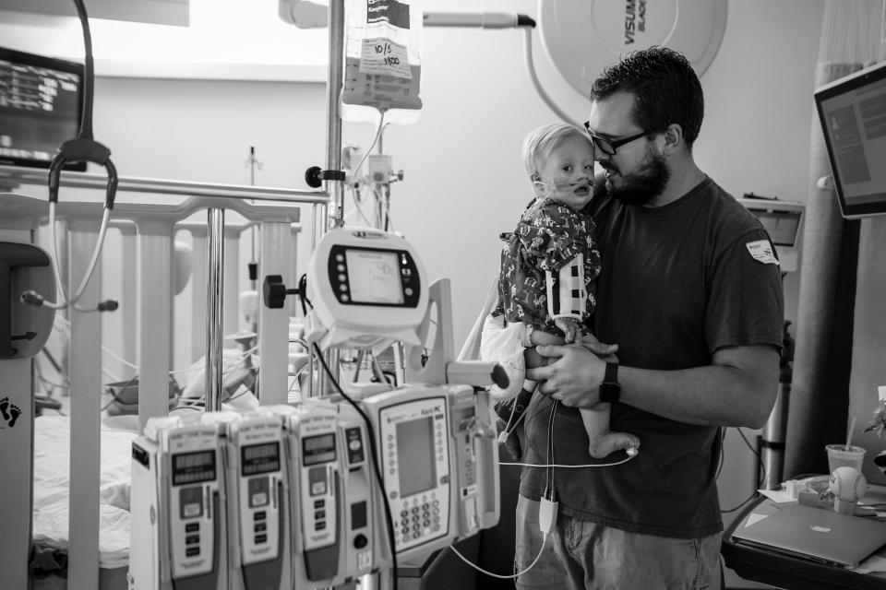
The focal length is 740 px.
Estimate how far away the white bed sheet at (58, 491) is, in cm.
186.9
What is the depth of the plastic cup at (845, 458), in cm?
215.0
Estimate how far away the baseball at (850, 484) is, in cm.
197.0
